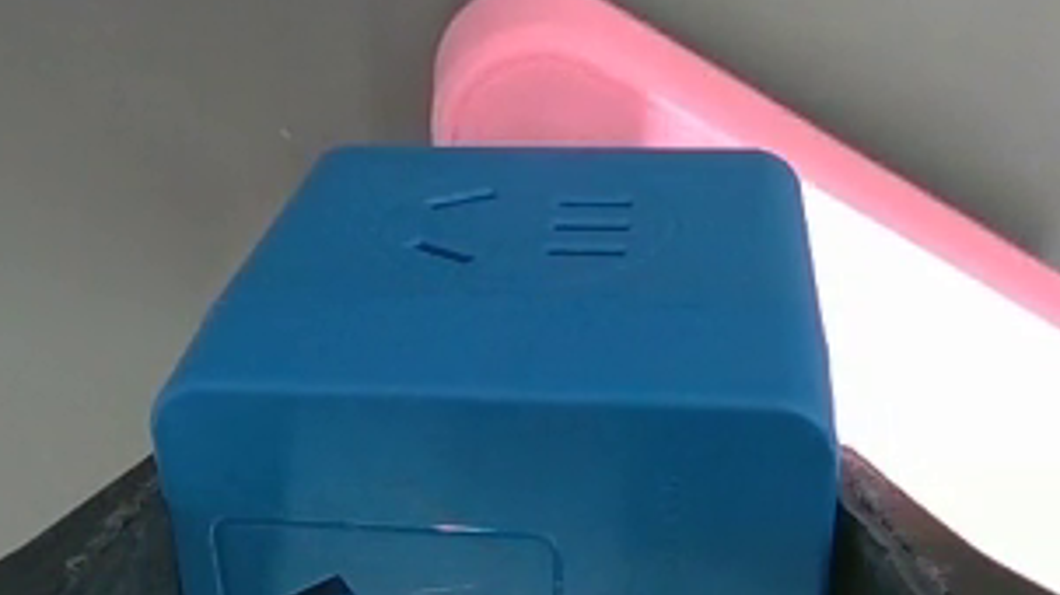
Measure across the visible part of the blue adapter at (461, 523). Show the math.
Actual size ~ 5.6 cm
Opposite edges: (171, 520), (829, 529)
Apparent size = sqrt((829 - 171)**2 + (529 - 520)**2) = 658 px
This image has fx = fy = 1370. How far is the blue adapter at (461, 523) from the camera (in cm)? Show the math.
Depth = focal length * actual size / apparent size = 1370 * 5.6 / 658 = 11.7 cm
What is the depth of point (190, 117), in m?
0.204
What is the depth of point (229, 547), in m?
0.120
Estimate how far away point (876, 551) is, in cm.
11.3
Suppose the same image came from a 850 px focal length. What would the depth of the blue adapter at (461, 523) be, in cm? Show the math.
Depth = focal length * actual size / apparent size = 850 * 5.6 / 658 = 7.2 cm
